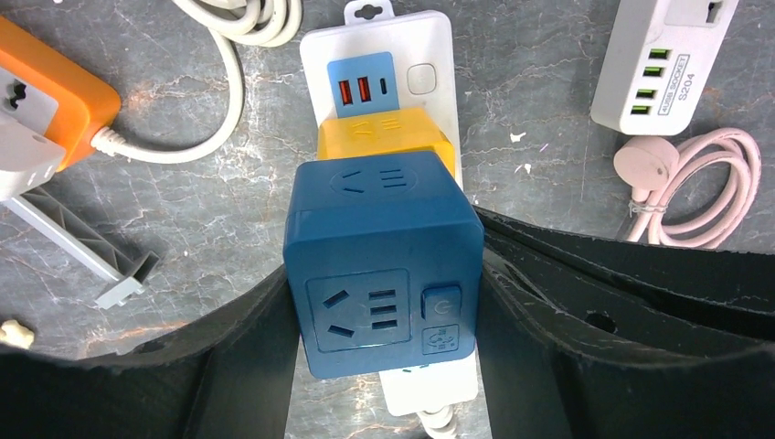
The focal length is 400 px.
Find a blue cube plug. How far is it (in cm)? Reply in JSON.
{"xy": [383, 249], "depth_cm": 11.3}
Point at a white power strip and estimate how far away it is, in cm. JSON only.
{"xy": [668, 32], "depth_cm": 21.5}
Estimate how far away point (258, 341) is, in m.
0.094
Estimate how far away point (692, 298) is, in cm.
11.1
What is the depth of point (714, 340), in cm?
9.9
